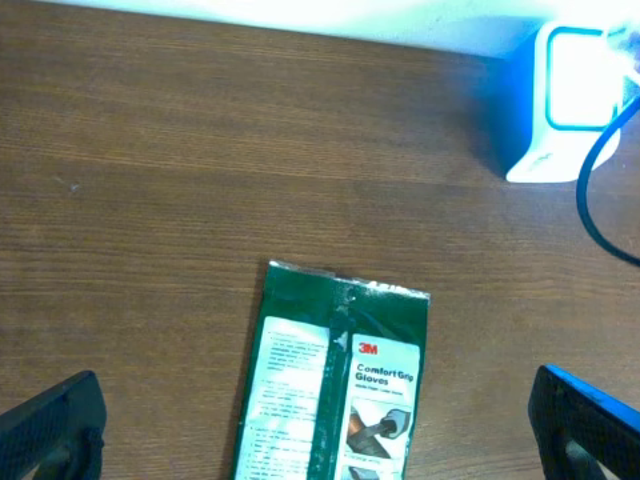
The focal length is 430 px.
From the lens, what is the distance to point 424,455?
33.9 cm

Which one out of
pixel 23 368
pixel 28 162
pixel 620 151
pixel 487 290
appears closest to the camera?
pixel 23 368

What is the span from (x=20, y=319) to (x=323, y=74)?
0.322 metres

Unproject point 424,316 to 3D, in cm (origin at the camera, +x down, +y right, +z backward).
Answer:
(6.5, 8.8, -36.5)

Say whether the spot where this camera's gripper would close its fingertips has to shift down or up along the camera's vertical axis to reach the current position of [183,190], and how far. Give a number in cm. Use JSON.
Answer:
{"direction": "up", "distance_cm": 7.5}

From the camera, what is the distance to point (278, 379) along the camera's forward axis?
32.9 centimetres

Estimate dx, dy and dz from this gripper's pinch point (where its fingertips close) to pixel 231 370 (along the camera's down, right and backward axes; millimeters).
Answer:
(64, -66, -232)

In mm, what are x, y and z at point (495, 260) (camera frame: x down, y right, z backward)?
(19, 161, -396)

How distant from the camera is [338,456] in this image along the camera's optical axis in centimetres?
32.3

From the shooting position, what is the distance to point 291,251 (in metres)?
0.360

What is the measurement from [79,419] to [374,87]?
392 mm

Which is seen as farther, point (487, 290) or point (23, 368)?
point (487, 290)

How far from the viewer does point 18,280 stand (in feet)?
1.030

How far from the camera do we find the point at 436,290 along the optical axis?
0.377 m

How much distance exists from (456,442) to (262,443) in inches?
6.16

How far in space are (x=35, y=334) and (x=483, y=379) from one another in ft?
1.149

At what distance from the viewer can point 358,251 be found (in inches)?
14.63

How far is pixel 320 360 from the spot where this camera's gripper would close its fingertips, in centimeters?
25.2

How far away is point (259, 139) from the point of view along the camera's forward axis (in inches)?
14.96

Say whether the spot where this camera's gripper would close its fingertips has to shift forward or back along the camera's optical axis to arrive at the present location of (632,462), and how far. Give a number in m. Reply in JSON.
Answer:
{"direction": "back", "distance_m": 0.030}

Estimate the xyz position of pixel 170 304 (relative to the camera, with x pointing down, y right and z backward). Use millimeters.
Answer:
(49, -114, -330)

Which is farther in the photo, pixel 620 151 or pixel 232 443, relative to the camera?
pixel 620 151

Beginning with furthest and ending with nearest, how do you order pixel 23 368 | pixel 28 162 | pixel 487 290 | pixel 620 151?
pixel 620 151 → pixel 487 290 → pixel 28 162 → pixel 23 368

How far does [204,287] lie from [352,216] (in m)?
0.138

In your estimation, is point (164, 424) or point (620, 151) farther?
point (620, 151)

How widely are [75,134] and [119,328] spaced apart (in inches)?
6.40

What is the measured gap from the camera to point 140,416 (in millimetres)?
307
